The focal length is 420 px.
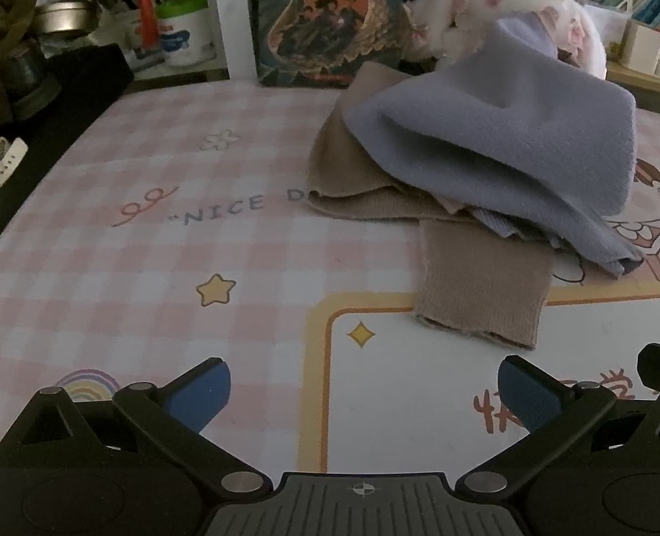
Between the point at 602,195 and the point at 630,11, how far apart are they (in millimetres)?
468

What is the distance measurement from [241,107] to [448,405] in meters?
0.375

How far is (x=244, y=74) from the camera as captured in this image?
0.479 m

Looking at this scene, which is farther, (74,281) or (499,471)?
(74,281)

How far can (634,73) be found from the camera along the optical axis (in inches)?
16.80

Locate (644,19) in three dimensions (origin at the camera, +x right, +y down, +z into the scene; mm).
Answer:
(454, -369, 398)

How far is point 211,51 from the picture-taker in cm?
52.6

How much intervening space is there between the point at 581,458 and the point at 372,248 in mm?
223

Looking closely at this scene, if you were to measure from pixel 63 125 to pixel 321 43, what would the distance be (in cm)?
32.2

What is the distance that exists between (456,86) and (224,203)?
192 mm

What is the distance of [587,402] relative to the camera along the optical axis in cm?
7.8

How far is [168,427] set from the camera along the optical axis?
7.9 cm

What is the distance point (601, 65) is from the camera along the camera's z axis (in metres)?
0.355

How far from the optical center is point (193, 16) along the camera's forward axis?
1.584 ft

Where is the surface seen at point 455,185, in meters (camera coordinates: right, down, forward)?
(0.081, -0.053, 0.257)

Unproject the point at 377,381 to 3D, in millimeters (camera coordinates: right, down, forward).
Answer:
(24, 59, 211)

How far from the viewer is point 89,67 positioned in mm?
456

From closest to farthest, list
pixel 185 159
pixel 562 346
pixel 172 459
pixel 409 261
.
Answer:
pixel 172 459
pixel 562 346
pixel 409 261
pixel 185 159

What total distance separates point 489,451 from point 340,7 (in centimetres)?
42.8

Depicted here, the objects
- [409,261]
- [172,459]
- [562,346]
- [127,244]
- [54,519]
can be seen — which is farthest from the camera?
[127,244]

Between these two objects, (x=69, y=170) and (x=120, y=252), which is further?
(x=69, y=170)

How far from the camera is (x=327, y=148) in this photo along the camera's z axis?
1.079ft

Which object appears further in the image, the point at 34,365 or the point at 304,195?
the point at 304,195
